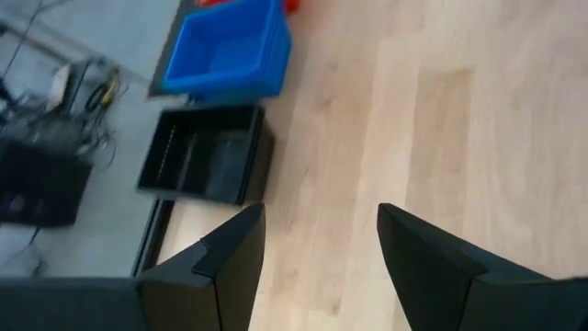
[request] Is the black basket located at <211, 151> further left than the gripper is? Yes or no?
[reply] Yes
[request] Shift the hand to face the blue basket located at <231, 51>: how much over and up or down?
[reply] Left 10.6 cm, up 6.7 cm
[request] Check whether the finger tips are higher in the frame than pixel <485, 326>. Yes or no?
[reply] Yes
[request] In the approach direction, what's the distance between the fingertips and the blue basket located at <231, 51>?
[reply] 37.0 cm
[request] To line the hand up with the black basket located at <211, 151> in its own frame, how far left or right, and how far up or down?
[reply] Left 12.4 cm, down 5.9 cm
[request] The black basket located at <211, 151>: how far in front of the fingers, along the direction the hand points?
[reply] 28.3 cm
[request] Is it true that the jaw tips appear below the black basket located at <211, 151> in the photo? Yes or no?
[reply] Yes
